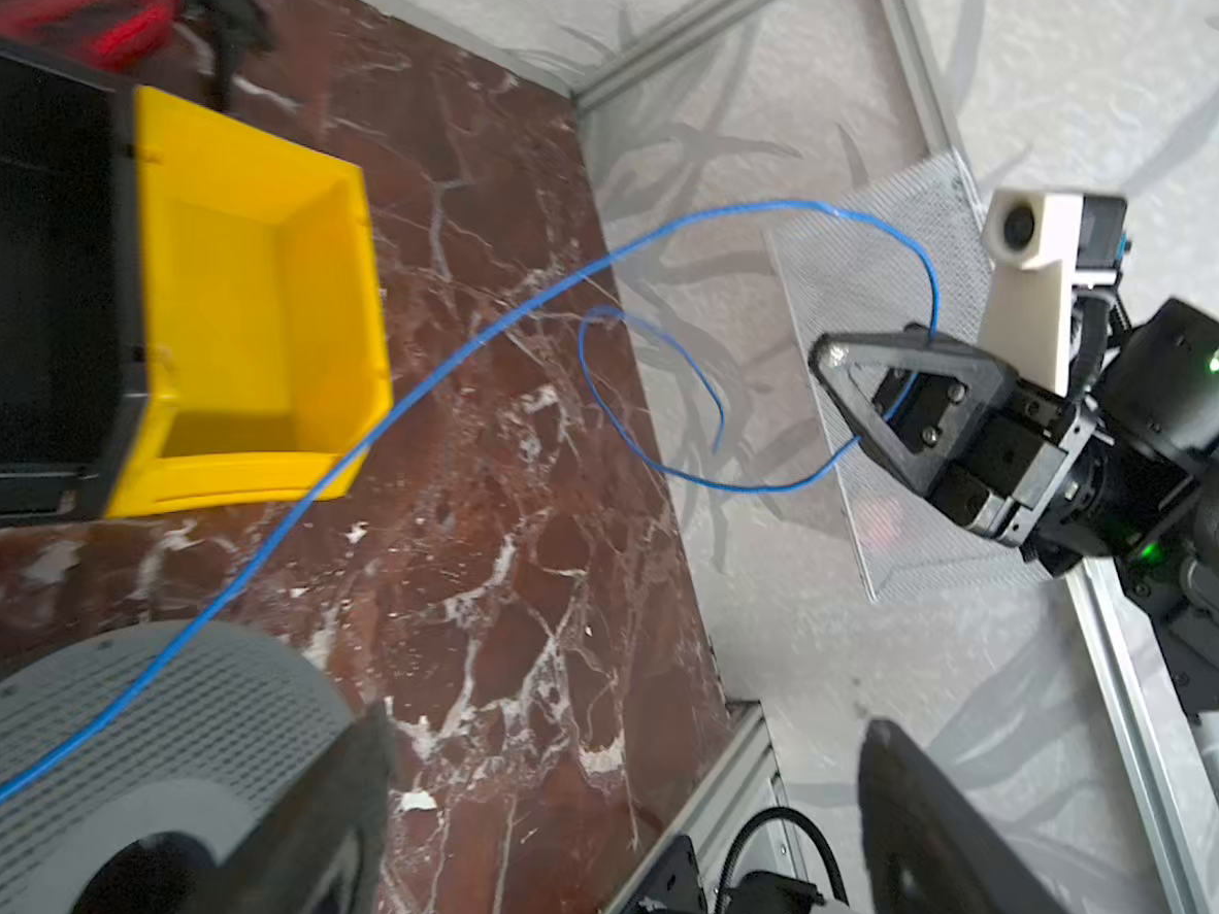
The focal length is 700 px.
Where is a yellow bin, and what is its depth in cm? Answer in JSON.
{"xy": [265, 329], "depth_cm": 42.4}
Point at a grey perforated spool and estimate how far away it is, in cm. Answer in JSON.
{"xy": [189, 767], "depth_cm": 27.8}
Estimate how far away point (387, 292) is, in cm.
51.6
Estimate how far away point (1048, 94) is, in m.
0.648
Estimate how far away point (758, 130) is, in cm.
79.0
